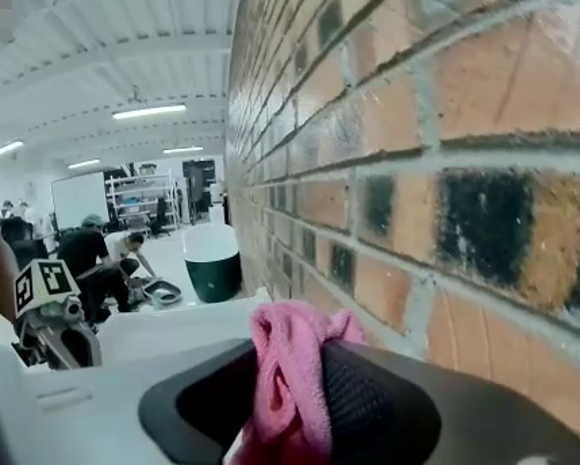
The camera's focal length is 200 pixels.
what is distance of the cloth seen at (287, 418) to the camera ~7.8 cm
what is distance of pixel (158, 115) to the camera ~345.9 cm
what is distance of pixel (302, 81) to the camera ~22.1 cm
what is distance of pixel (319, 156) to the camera ~20.7 cm
